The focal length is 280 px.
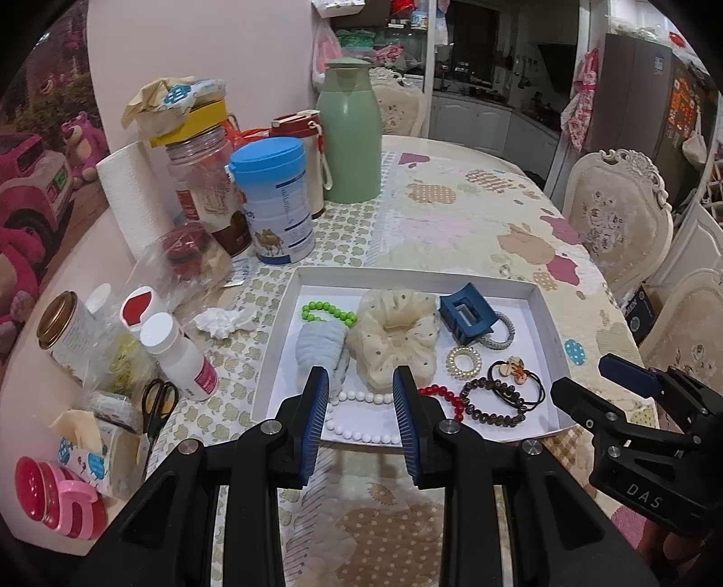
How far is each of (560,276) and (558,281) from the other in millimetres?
17

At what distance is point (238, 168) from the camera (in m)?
0.29

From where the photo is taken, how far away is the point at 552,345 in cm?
28.6

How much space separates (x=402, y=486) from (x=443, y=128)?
3379mm

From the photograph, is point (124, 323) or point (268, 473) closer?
point (268, 473)

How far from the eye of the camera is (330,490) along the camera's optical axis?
21.3 cm

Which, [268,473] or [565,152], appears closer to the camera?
[268,473]

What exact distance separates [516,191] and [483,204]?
0.546 feet

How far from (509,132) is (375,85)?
2269 millimetres

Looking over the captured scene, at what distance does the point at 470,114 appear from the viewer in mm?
2442

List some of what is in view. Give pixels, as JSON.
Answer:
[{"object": "white pearl-like bead strand", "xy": [362, 400]}]

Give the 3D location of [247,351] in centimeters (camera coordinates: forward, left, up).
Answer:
(30.7, 13.5, -5.8)

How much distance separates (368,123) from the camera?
1.362ft

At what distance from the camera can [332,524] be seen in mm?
190

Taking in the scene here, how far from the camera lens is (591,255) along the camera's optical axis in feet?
2.23

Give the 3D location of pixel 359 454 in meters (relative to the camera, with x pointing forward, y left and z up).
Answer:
(0.236, 0.002, -0.143)

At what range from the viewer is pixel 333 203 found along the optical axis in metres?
0.52

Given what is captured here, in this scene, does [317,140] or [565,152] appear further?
[565,152]
